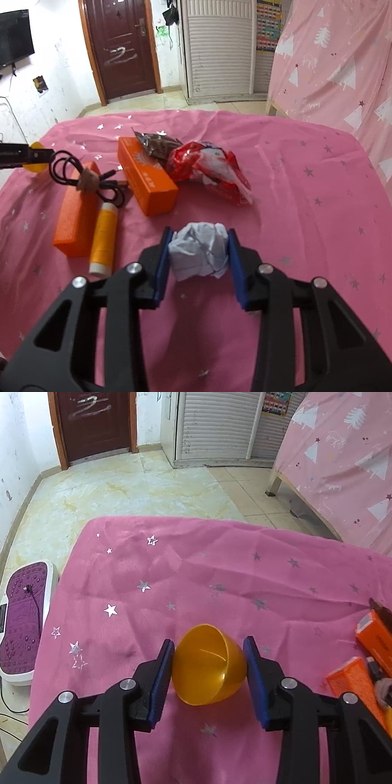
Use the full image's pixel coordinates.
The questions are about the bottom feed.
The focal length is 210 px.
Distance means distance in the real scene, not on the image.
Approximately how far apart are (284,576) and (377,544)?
3.649 feet

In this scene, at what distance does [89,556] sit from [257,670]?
0.165 m

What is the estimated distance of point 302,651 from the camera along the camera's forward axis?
139mm

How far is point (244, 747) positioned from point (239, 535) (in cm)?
17.8

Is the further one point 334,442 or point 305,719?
point 334,442

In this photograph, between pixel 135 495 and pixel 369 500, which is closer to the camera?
pixel 369 500

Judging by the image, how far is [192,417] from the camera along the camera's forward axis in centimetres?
132.7

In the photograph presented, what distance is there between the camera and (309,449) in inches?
40.70

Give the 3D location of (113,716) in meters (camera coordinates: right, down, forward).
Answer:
(-0.027, 0.041, 0.055)

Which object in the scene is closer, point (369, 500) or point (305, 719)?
point (305, 719)

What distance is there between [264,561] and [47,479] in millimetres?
2519

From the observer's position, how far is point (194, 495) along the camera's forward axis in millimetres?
1495

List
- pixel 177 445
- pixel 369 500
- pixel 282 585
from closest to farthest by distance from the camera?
pixel 282 585 → pixel 369 500 → pixel 177 445

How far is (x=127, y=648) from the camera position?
5.21 inches

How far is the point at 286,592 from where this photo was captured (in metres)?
0.166

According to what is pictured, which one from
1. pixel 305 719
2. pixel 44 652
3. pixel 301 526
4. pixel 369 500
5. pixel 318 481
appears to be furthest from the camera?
pixel 301 526

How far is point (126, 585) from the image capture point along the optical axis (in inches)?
6.29

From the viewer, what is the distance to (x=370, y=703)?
93 mm

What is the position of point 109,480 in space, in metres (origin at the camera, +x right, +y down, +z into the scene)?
(-0.771, -0.947, 1.582)

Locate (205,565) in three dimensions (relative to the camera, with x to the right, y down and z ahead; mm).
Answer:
(8, -18, 174)

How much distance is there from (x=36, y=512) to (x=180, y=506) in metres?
1.275

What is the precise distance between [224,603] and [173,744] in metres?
0.106

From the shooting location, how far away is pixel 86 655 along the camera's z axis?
0.126 meters
